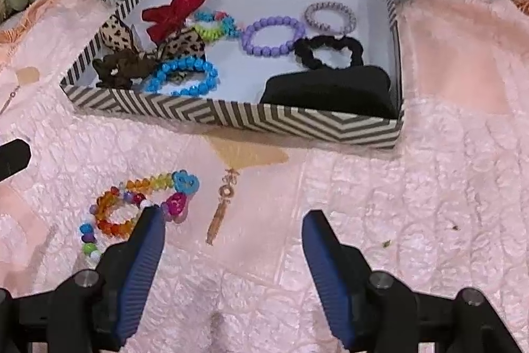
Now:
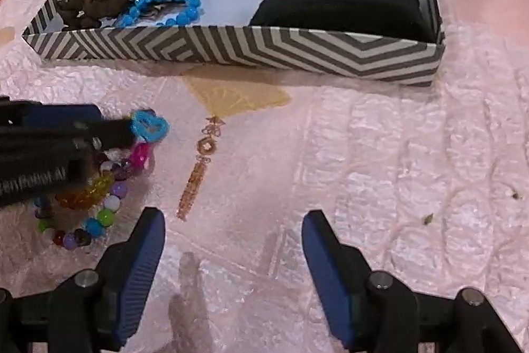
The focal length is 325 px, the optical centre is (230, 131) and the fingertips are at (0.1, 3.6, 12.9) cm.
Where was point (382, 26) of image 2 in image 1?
[357, 107]
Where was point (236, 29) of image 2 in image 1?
[251, 106]
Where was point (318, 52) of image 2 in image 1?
[310, 124]
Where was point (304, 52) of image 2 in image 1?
[299, 124]
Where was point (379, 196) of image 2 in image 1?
[351, 228]
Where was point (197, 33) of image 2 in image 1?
[220, 105]
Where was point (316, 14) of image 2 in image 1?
[310, 96]
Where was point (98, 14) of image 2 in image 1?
[131, 74]
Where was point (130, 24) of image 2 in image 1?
[158, 87]
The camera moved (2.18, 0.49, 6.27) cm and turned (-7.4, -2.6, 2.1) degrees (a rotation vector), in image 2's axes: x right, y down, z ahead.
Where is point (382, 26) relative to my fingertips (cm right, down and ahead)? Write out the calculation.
In image 1: (357, 107)
Lens distortion: too large to triangulate
Depth by eye: about 15.2 cm
Right of the camera: about 8.1 cm
Down from the camera: about -5.6 cm
Offset = (right, down, depth) - fingertips = (8.1, -5.6, 15.2) - (0.1, 3.6, 12.9) = (8.0, -9.2, 2.3) cm
If I closed now, would that point be between the fingertips? no
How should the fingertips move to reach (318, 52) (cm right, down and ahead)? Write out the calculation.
In image 1: (310, 124)
Lens distortion: too large to triangulate
Depth by eye: about 16.4 cm
Right of the camera: about 4.7 cm
Down from the camera: about -4.2 cm
Offset = (right, down, depth) - fingertips = (4.7, -4.2, 16.4) - (0.1, 3.6, 12.9) = (4.6, -7.8, 3.5) cm
If I closed now, would that point be between the fingertips? no
